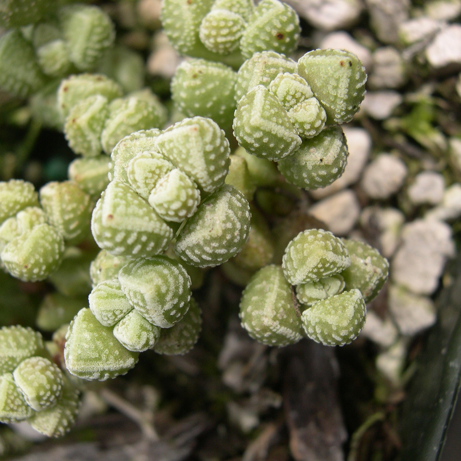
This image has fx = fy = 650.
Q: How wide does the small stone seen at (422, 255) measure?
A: 0.3 inches
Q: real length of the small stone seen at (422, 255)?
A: 0.4 inches
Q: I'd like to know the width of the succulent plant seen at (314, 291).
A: 0.6 inches
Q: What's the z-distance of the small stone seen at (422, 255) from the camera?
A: 3.5 inches
